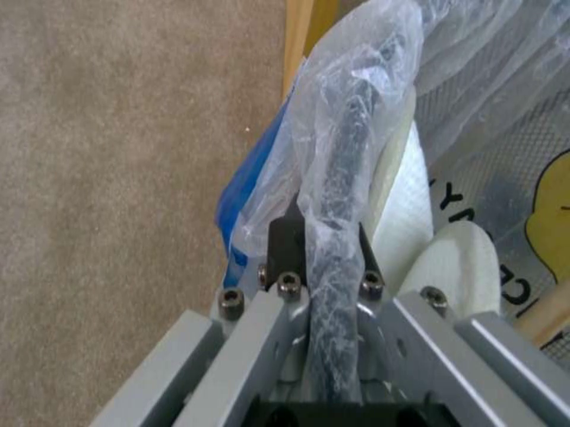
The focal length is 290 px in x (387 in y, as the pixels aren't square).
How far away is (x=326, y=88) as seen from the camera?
11.3 centimetres

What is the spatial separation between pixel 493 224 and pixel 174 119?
425mm

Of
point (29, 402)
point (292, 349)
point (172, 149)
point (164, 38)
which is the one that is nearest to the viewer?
point (292, 349)

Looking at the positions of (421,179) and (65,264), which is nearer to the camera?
(421,179)

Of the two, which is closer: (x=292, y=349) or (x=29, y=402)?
(x=292, y=349)

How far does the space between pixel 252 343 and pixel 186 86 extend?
1.556 ft

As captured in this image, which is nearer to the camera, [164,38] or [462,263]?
[462,263]

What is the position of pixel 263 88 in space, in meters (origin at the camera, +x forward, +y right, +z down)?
(0.508, -0.039, -0.167)

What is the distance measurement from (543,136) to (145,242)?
0.406 meters

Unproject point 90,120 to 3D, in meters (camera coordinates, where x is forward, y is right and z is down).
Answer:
(0.430, -0.292, -0.106)

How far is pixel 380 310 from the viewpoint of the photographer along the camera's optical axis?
0.095 meters

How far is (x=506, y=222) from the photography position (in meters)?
0.205

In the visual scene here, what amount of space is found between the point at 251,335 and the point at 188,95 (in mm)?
461

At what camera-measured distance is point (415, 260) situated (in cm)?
15.1

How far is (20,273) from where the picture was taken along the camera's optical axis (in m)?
0.345

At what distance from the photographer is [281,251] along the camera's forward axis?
0.367 ft

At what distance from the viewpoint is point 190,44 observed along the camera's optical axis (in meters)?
0.514

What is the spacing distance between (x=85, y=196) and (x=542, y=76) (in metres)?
0.477

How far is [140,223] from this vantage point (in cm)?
39.1

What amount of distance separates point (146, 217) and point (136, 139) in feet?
0.329

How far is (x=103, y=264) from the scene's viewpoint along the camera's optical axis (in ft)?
1.197

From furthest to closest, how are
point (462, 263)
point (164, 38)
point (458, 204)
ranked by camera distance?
1. point (164, 38)
2. point (458, 204)
3. point (462, 263)

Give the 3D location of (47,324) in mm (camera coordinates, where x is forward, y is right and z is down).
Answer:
(332, -276, 96)
